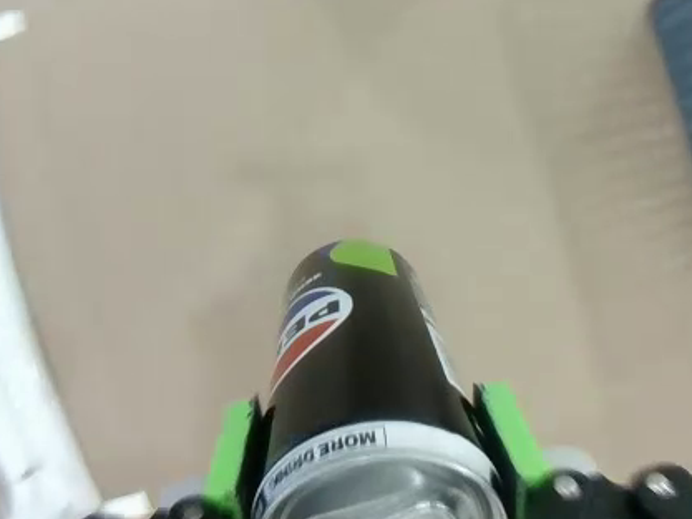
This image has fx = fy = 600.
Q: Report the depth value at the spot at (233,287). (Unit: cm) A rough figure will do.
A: 40cm
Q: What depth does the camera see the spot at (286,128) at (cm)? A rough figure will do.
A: 40cm
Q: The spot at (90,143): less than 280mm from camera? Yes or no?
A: no
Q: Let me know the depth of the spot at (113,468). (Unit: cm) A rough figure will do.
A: 39cm
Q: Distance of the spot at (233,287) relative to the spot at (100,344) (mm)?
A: 102mm
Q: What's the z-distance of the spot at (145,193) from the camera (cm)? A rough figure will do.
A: 39cm
